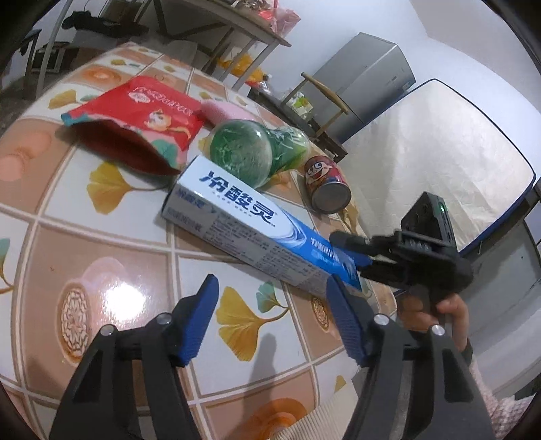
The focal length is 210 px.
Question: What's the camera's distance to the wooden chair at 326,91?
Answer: ~119.8 cm.

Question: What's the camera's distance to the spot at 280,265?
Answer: ~17.1 cm.

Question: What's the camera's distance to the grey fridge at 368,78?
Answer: ~142.4 cm.

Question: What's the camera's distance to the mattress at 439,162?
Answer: ~121.6 cm.

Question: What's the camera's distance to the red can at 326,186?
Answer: ~29.5 cm.

